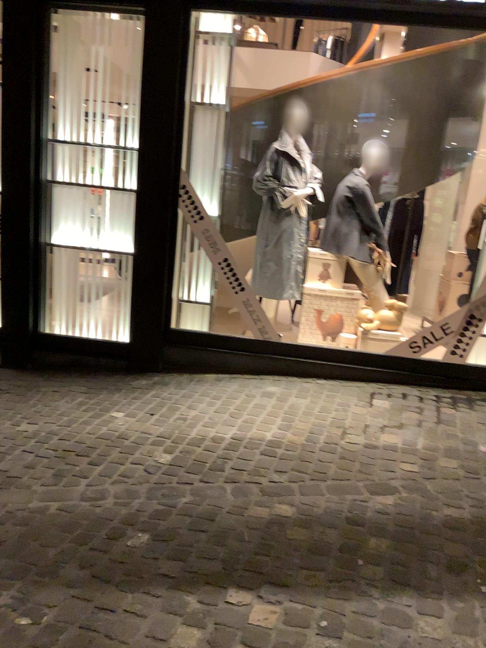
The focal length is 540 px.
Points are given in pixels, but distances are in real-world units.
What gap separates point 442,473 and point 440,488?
0.53 feet

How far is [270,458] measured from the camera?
9.34 feet

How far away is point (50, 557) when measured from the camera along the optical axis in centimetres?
203

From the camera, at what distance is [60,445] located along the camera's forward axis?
9.71 ft

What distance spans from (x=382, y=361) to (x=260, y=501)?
1934mm

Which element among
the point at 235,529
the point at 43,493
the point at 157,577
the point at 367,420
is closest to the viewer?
the point at 157,577

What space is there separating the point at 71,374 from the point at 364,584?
111 inches

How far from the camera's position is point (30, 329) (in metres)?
4.27

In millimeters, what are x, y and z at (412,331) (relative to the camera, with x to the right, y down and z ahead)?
(1281, 111, 4051)

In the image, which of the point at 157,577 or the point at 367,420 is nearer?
the point at 157,577

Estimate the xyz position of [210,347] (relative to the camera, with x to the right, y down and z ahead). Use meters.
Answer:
(-0.25, 0.23, 4.16)

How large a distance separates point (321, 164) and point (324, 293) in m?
1.12

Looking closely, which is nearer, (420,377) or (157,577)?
(157,577)

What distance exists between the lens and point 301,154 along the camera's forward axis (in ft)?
14.0

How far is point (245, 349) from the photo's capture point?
4160 millimetres

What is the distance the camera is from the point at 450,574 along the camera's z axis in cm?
193

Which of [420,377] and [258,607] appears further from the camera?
[420,377]

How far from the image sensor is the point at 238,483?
8.50 ft

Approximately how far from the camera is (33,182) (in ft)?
13.3

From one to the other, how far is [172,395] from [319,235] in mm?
1817

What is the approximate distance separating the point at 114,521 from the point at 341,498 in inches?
39.9

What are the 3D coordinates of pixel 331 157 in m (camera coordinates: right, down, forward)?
(0.76, -1.35, 4.56)

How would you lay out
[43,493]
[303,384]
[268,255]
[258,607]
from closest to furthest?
[258,607]
[43,493]
[303,384]
[268,255]
